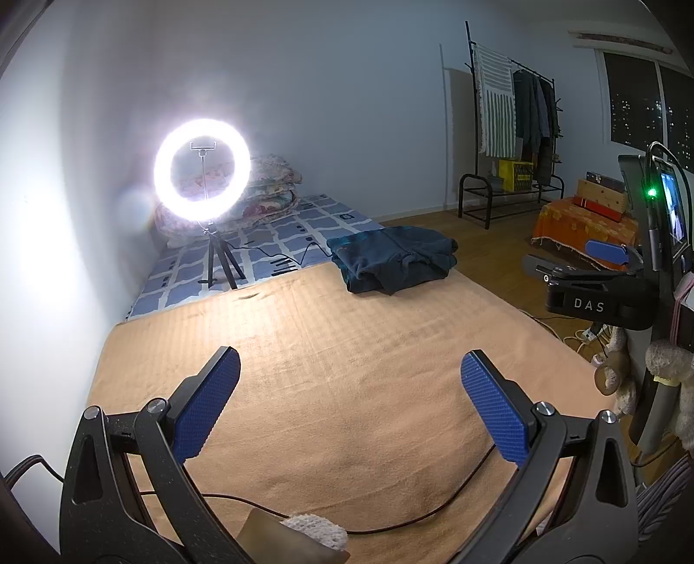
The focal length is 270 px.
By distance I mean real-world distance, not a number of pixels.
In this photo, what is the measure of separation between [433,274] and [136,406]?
735 millimetres

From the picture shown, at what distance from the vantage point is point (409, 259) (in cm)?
63.8

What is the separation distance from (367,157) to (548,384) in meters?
1.923

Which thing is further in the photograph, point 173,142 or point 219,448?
point 173,142

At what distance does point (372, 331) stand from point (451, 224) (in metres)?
1.777

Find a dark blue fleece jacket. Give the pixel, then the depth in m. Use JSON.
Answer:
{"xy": [393, 258], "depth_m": 0.632}

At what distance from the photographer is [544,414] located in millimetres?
60

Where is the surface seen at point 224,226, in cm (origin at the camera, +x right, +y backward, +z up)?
(-58.3, -117.7, 23.5)

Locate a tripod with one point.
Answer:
[203, 172]

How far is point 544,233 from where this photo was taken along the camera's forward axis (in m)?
1.492

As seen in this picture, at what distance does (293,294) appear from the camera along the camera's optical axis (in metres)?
0.664

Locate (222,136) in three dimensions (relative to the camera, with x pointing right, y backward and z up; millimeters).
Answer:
(-330, -588, 367)

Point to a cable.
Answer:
(434,512)

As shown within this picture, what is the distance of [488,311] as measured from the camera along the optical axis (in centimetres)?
51.7

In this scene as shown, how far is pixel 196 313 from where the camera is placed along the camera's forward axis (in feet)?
2.027

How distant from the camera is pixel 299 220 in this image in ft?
4.253

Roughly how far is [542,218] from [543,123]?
109.2cm

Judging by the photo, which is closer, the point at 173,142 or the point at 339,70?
the point at 173,142

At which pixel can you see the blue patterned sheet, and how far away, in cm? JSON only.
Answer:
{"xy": [278, 234], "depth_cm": 112.9}

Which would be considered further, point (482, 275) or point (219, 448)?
point (482, 275)

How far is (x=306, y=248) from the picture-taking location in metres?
0.964

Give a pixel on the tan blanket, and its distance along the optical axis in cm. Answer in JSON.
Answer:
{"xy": [330, 391], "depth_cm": 39.8}
